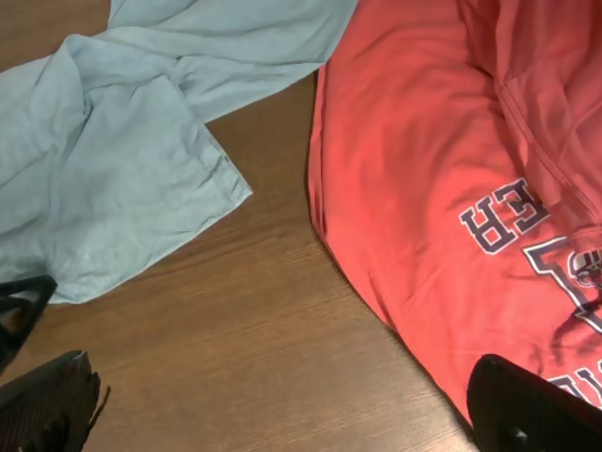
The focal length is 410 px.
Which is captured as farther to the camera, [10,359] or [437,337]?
[437,337]

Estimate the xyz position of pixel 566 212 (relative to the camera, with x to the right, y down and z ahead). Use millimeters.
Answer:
(229, -11, 361)

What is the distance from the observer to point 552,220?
381 millimetres

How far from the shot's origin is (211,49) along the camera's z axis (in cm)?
42.7

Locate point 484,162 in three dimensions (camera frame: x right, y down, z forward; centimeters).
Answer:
(17.6, -6.1, 39.8)

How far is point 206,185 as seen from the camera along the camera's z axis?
40.4 centimetres

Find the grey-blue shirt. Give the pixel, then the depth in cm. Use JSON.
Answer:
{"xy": [98, 176], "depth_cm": 40.5}

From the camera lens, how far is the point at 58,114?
41.7 centimetres

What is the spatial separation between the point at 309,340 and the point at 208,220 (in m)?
0.150

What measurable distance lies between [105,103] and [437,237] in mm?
362

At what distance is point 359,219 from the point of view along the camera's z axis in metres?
0.388

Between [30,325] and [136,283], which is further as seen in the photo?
[136,283]

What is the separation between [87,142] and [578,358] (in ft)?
1.649

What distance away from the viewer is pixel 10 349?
0.296 metres

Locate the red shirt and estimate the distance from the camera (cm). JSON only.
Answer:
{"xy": [473, 163], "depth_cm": 39.7}

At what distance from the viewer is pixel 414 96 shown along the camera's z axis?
415 millimetres

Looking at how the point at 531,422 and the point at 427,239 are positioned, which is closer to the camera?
the point at 531,422

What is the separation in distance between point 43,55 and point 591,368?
61.6 cm

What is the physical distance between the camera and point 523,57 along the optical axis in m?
0.386
